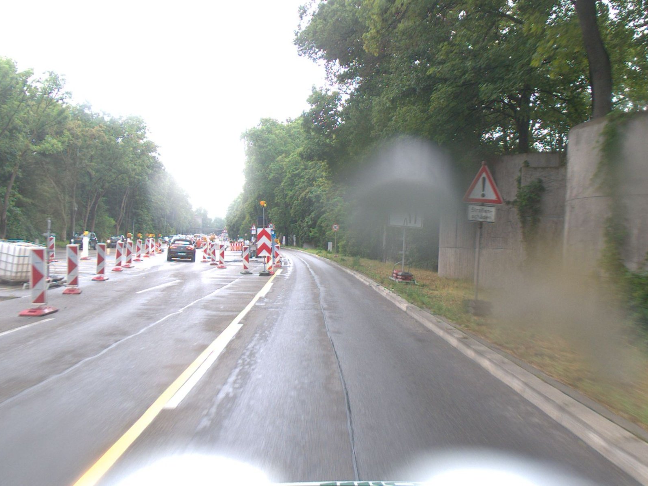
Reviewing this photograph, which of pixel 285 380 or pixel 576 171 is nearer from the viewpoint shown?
pixel 285 380

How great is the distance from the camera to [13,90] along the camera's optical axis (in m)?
58.8

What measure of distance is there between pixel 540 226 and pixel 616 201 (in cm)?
806

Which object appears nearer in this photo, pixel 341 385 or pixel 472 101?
pixel 341 385

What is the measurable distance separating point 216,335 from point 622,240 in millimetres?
7627

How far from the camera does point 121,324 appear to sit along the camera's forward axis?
11872 millimetres

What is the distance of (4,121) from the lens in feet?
190

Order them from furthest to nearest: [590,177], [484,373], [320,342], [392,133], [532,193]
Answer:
[392,133] > [532,193] > [590,177] > [320,342] > [484,373]

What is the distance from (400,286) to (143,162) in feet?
217

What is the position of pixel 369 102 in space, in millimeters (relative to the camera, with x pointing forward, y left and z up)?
(34916, -2439, 7172)

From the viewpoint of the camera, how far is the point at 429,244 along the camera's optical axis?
106 ft

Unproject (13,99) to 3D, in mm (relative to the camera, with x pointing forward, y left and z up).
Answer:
(59565, 27966, 12379)

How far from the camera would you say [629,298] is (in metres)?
9.36

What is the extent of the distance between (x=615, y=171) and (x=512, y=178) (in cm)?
921

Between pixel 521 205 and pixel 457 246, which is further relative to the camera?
pixel 457 246

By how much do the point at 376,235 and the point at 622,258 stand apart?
47494 mm

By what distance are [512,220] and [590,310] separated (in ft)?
30.0

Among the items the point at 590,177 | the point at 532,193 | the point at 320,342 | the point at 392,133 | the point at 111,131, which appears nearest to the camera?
the point at 320,342

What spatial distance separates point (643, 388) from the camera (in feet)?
20.3

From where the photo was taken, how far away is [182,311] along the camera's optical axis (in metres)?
13.9

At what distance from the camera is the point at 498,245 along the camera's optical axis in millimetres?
21989

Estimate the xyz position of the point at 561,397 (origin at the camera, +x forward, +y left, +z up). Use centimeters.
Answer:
(600, -219, -136)

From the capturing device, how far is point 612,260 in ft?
39.8
